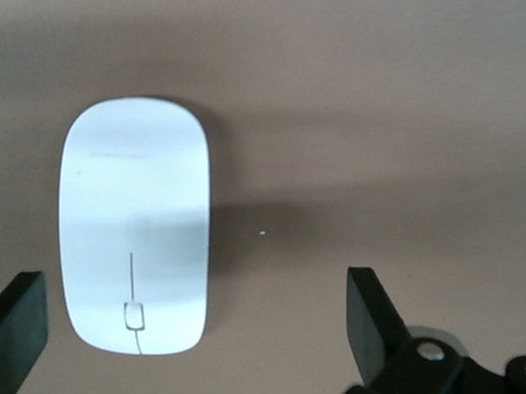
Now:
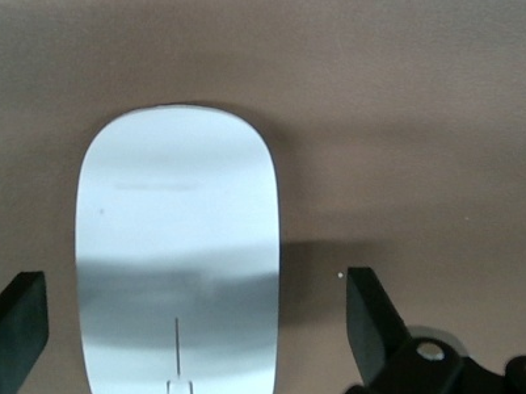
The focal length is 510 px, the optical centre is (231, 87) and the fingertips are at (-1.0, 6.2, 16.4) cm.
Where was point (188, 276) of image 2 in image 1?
[140, 222]
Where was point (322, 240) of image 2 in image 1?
[246, 205]
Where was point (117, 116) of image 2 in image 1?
[94, 104]
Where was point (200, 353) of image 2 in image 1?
[148, 282]
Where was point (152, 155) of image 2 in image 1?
[118, 133]
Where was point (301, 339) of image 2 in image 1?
[229, 284]
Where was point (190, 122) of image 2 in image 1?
[147, 110]
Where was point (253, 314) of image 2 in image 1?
[188, 254]
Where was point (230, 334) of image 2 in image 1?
[169, 270]
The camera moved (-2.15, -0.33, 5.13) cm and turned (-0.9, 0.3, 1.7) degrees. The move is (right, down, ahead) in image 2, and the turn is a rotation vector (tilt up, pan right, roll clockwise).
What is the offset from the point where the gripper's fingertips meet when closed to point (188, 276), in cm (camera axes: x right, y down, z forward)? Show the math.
In image 1: (140, 222)
Lens distortion: small
Corrected for the turn = (140, 222) rotated by (0.9, -0.3, -1.7) degrees = (142, 216)
Parallax in y = 216 - 276 = -60 px
Pixels from centre = 216 - 87 = 129 px
Depth = (focal length · move down - pixels from centre · move ahead) / parallax = (510 · (-0.33) - 129 · 5.13) / (-60) = (-168.3 - 661.77) / (-60) = -830.07 / (-60) = 13.8 cm
Right of the camera = (x - centre x) · depth / focal length = (188 - 231) · 13.8 / 510 = -1.2 cm
Down from the camera = (y - centre y) · depth / focal length = (276 - 87) · 13.8 / 510 = 5.1 cm
Offset = (right, down, depth) - fingertips = (-1.2, 5.1, 13.8) - (-1.0, 6.2, 16.4) = (-0.2, -1.1, -2.6) cm
Is that point where the fingertips would close? maybe
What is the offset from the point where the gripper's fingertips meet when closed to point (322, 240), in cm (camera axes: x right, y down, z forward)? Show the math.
In image 1: (246, 205)
Lens distortion: small
Corrected for the turn = (246, 205) rotated by (0.9, -0.3, -1.7) degrees = (247, 196)
Parallax in x = 247 - 322 = -75 px
Pixels from centre = 247 - 231 = 16 px
Depth = (focal length · move right - pixels from centre · move ahead) / parallax = (510 · (-2.15) - 16 · 5.13) / (-75) = (-1096.5 - 82.08) / (-75) = -1178.58 / (-75) = 15.7 cm
Right of the camera = (x - centre x) · depth / focal length = (322 - 231) · 15.7 / 510 = 2.8 cm
Down from the camera = (y - centre y) · depth / focal length = (240 - 87) · 15.7 / 510 = 4.7 cm
Offset = (right, down, depth) - fingertips = (2.8, 4.7, 15.7) - (-1.0, 6.2, 16.4) = (3.8, -1.5, -0.7) cm
Is that point where the fingertips would close? maybe
